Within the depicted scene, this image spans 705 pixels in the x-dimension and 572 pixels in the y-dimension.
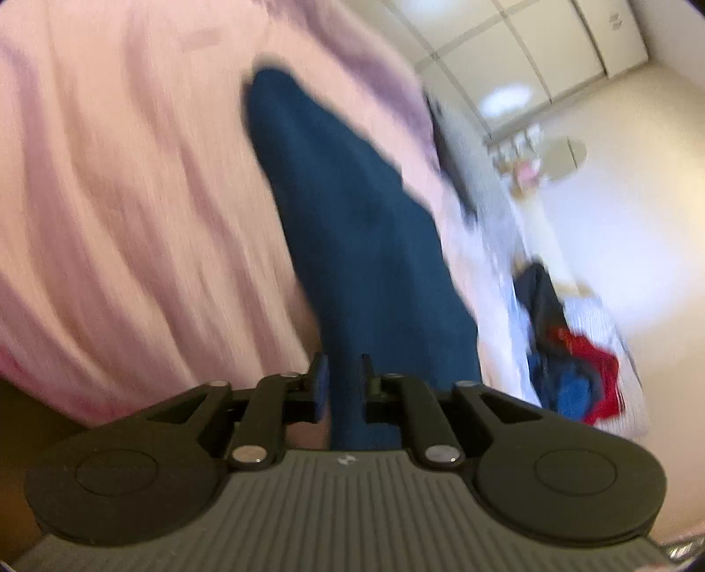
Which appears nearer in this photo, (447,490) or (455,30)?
(447,490)

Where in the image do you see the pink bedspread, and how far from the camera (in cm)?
(123, 198), 14.6 cm

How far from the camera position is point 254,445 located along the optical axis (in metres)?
0.06

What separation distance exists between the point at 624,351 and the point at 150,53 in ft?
5.30

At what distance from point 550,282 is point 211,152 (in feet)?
3.59

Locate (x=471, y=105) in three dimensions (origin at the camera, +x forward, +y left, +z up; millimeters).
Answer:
(2005, -892, 1262)

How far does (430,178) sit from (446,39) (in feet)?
5.33

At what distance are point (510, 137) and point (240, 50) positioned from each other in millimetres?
2247

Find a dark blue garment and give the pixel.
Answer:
[347,229]

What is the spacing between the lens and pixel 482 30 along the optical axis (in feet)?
5.04

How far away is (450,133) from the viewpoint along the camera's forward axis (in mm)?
801

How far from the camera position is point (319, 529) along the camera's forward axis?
4.1cm

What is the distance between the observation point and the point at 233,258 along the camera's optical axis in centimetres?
19.1

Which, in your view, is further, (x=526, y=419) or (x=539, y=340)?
(x=539, y=340)

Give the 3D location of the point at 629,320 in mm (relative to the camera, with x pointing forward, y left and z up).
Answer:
(1070, -1272, -172)

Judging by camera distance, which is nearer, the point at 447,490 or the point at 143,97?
the point at 447,490

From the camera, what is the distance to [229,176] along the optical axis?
0.708 feet

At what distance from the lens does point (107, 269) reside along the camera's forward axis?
0.444 ft

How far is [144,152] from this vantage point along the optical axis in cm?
16.2
